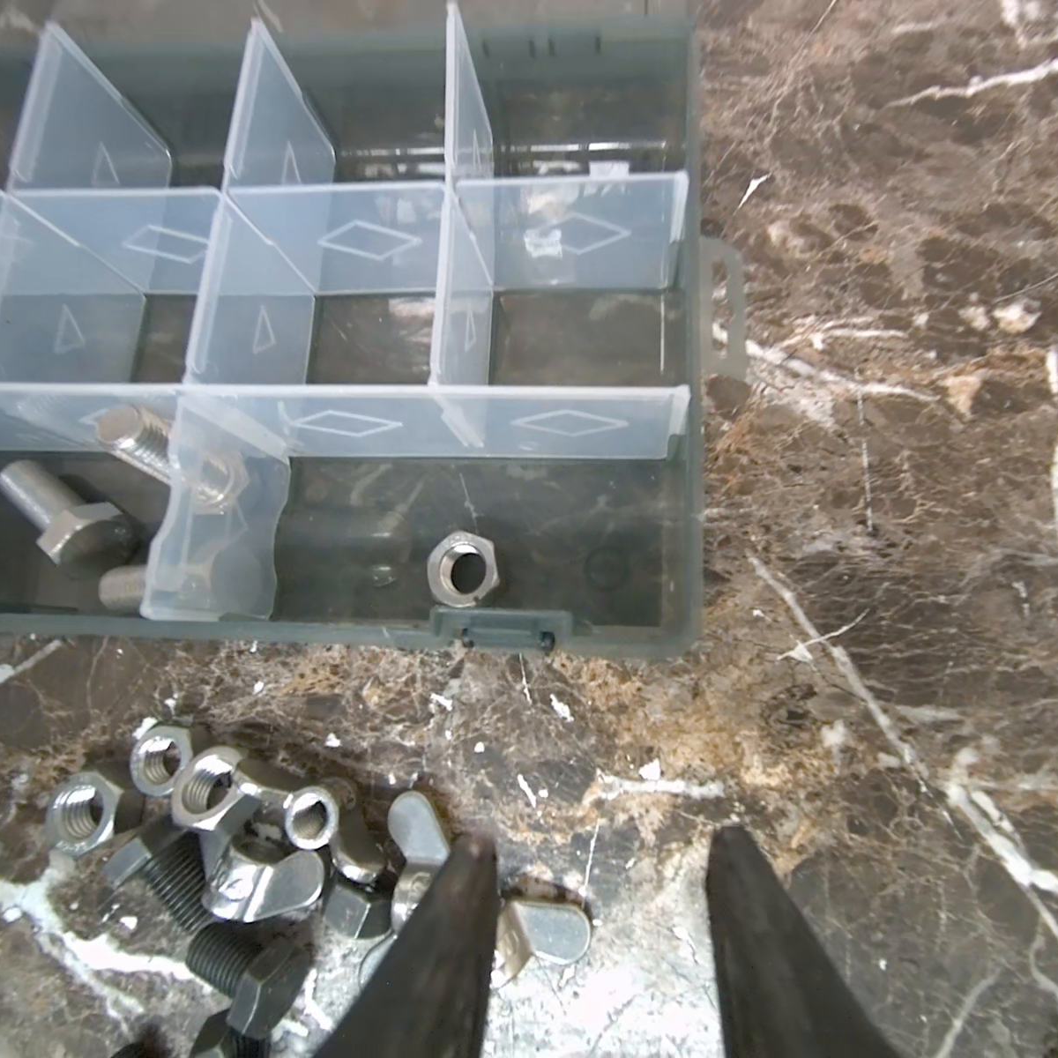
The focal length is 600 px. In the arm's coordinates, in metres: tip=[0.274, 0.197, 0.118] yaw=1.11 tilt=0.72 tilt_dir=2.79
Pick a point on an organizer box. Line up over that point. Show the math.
Organizer box: pixel (324, 632)
Going straight down, the gripper lands at: (629, 768)
Offset right in the image ≈ -0.081 m
Offset up in the image ≈ 0.039 m
Image right, in the arm's axes = (cos(yaw), sin(yaw)) = (cos(1.11), sin(1.11)) = (0.445, 0.896)
Image up, in the arm's axes = (-sin(yaw), cos(yaw)) = (-0.896, 0.445)
Move = offset right * image right + offset up * image up = -0.081 * (0.445, 0.896) + 0.039 * (-0.896, 0.445) = (-0.071, -0.055) m
Target = tip + move = (0.274, 0.197) + (-0.071, -0.055) = (0.203, 0.142) m
Length of the move = sqrt((-0.071)^2 + (-0.055)^2) = 0.090 m
Lined up to begin with (within 0.02 m)? 0.090 >= 0.02, so no
